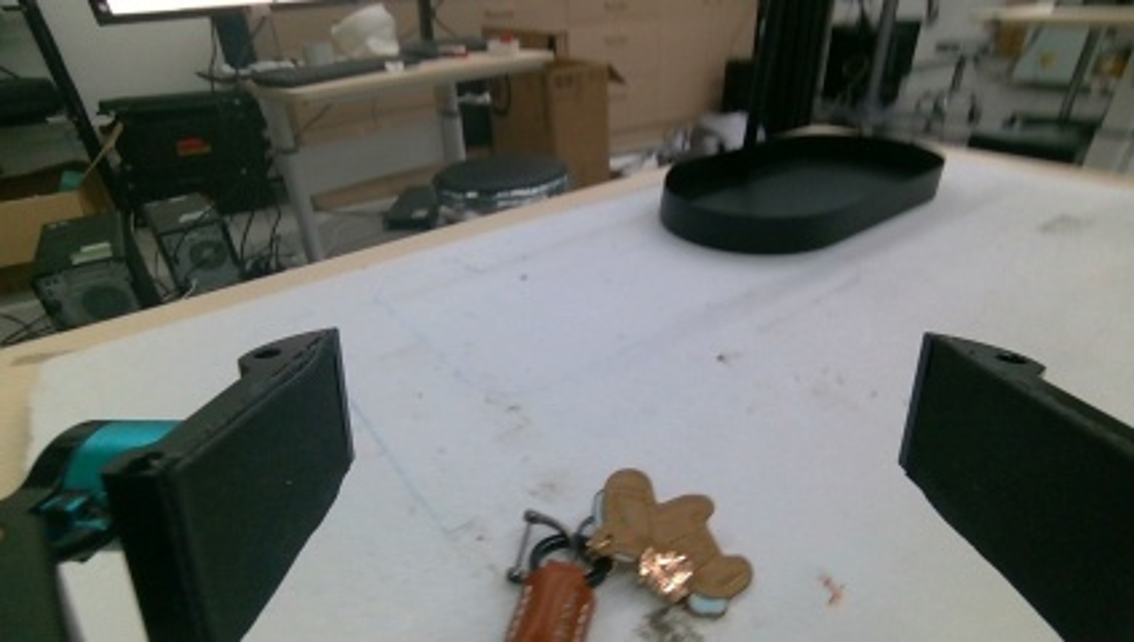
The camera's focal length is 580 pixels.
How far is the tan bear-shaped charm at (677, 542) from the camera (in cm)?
19.4
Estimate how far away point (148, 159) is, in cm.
226.8
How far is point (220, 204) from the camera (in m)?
2.41
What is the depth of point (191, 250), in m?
1.46
